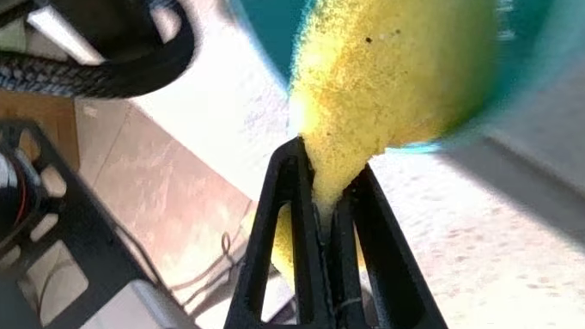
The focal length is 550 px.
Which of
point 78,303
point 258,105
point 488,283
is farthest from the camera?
point 78,303

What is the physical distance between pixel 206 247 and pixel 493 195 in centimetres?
126.3

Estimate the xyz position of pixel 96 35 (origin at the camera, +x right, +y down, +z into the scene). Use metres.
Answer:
(-0.054, -0.035, 0.150)

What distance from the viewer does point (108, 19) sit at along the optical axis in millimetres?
149

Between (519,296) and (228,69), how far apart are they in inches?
9.98

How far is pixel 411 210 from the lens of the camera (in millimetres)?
362

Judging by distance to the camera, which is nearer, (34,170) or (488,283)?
(488,283)

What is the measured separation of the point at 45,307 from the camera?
49.9 centimetres

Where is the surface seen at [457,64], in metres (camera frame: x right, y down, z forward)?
(0.036, -0.022, 0.123)

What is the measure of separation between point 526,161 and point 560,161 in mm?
30

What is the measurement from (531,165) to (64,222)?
445mm

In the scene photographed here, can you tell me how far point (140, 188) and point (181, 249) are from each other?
0.232 meters

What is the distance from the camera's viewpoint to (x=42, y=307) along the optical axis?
0.500 m

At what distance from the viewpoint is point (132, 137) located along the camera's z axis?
1658mm

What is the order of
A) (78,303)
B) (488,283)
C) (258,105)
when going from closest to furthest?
1. (488,283)
2. (258,105)
3. (78,303)

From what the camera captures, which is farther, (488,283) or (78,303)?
(78,303)

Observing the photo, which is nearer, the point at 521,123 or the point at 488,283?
the point at 488,283

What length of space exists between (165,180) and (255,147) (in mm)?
1237

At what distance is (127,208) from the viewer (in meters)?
1.639

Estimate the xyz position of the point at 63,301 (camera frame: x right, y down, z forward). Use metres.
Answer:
(-0.213, 0.127, 0.495)

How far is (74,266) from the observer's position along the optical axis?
501mm

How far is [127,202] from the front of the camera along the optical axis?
64.60 inches

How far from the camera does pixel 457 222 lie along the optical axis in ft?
1.150
